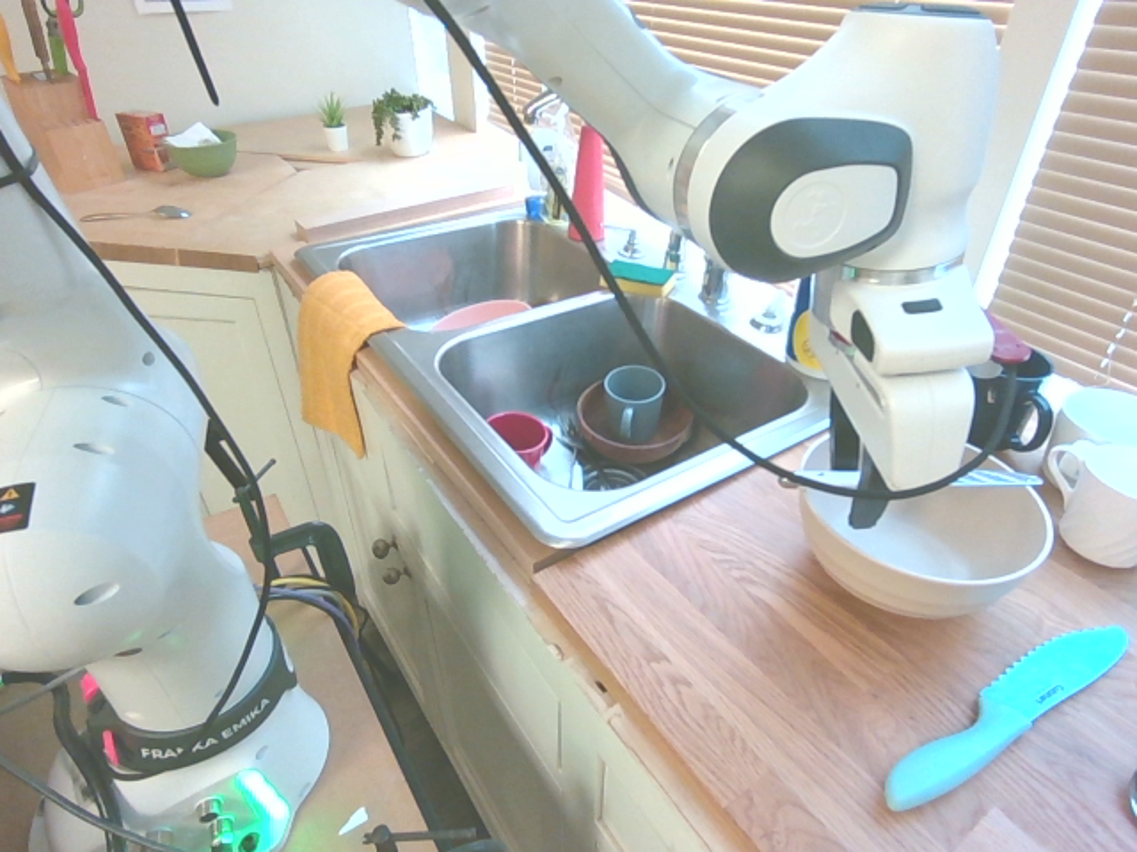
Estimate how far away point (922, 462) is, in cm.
40.6
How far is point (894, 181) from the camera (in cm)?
34.8
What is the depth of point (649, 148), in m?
0.420
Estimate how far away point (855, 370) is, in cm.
46.6
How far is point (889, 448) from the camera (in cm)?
40.7
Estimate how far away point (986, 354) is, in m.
0.380
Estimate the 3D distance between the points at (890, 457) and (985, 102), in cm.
19.2
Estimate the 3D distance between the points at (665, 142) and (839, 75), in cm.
9.8
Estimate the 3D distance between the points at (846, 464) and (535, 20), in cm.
40.6
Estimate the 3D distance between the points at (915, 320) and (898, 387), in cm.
3.9
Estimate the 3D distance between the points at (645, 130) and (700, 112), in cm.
5.0
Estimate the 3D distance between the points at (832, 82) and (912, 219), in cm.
9.0
